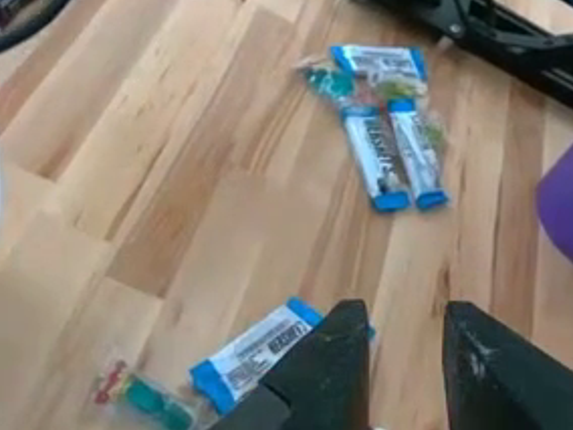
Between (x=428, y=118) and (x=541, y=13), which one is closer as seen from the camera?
(x=428, y=118)

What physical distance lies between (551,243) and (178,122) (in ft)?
1.084

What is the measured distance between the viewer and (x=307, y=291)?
1.462 feet

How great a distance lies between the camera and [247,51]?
54.0 centimetres

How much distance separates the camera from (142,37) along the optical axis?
1.669 feet

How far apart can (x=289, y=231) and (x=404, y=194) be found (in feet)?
0.347

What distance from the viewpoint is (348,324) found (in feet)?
0.307

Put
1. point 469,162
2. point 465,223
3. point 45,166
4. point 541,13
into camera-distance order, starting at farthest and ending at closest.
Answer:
1. point 541,13
2. point 469,162
3. point 465,223
4. point 45,166

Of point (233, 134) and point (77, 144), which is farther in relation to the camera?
point (233, 134)

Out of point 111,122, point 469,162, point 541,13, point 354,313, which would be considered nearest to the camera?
point 354,313

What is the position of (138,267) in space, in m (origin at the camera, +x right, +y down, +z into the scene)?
(-0.090, 0.032, 0.414)

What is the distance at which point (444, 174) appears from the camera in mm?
548

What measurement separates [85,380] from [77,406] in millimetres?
15

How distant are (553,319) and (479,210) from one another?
0.108 metres

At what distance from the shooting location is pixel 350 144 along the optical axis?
528mm

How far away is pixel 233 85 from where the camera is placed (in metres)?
0.516

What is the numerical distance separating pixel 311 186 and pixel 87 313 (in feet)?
0.612

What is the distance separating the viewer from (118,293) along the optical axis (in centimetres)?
40.1

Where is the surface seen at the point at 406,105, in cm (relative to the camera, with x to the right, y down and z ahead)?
(10.0, -9.0, 53.3)

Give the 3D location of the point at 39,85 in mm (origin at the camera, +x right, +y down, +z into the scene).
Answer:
(-164, -87, 456)

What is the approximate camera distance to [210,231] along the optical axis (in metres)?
0.444

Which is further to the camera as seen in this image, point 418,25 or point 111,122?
point 418,25

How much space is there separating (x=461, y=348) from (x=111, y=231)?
35.6cm
